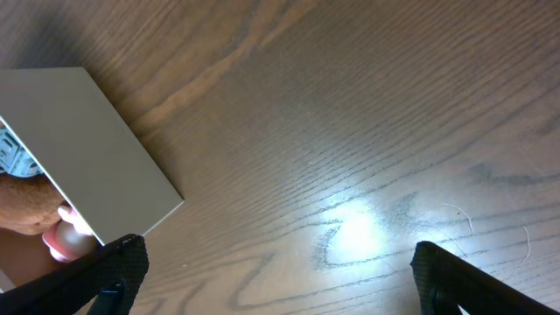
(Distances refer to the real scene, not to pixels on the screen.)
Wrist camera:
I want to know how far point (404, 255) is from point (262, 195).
About 0.152 m.
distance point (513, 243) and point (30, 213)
That's roughly 0.471 m.
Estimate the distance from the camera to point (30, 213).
Depth: 0.300 m.
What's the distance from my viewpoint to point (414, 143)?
0.239 m, roughly.
